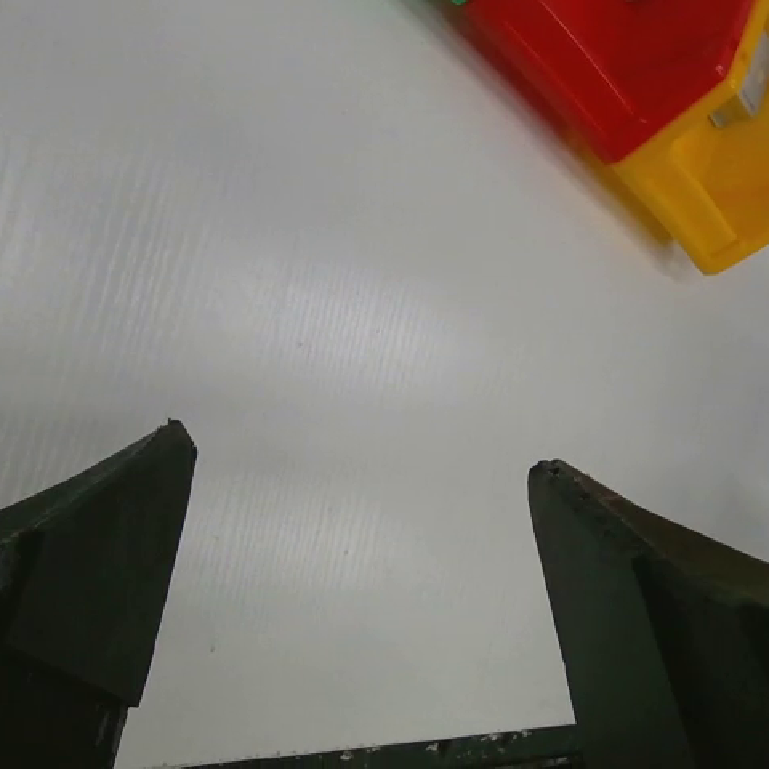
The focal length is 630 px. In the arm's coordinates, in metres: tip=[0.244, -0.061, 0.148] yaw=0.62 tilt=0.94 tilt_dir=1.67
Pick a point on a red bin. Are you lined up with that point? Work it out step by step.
Red bin: at (620, 55)
Where the gripper would land if lowered vertically: (189, 412)
Offset right in the image ≈ 0.239 m
Offset up in the image ≈ 0.187 m
Image right, in the arm's axes = (cos(yaw), sin(yaw)) = (cos(0.62), sin(0.62)) = (0.814, 0.581)
Image up, in the arm's axes = (-sin(yaw), cos(yaw)) = (-0.581, 0.814)
Move = offset right · image right + offset up · image up = 0.239 · (0.814, 0.581) + 0.187 · (-0.581, 0.814) = (0.086, 0.291) m
New position = tip + move = (0.244, -0.061) + (0.086, 0.291) = (0.330, 0.230) m
Length of the move = √(0.086² + 0.291²) = 0.303 m
Lined up (within 0.02 m)? 0.303 ≥ 0.02, so no
